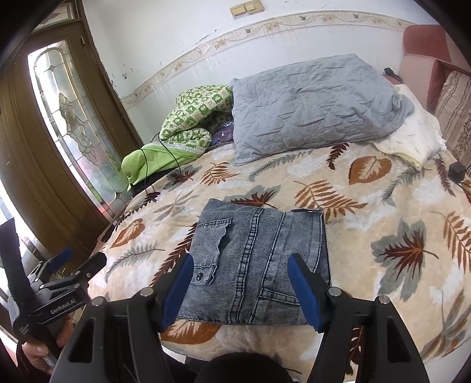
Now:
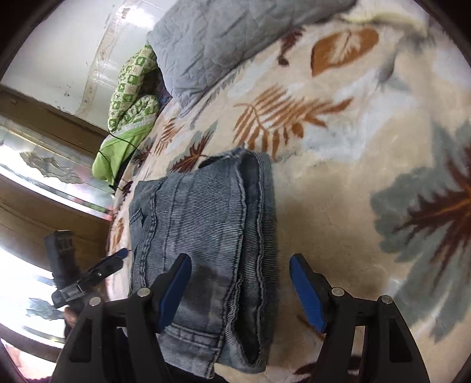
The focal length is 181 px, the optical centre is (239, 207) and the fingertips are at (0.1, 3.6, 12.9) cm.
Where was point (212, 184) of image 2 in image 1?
[301, 221]
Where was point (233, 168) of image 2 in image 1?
[318, 219]
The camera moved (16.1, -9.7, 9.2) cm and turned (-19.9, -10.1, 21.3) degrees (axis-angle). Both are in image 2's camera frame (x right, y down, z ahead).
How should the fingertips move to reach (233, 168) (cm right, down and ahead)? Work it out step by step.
Match in image 1: (318, 219)
Lens distortion: too large to triangulate
Estimated depth ≈ 14.2 cm
Right of the camera = (x − centre x) × depth / focal length = (233 − 239) × 14.2 / 181 = -0.5 cm
Down from the camera = (y − centre y) × depth / focal length = (168 − 207) × 14.2 / 181 = -3.1 cm
From the fingertips = (right, down, depth) − fingertips = (-0.5, -3.1, 14.2) − (0.1, 3.6, 12.9) = (-0.6, -6.7, 1.3) cm
Would the fingertips close on that exact spot? no
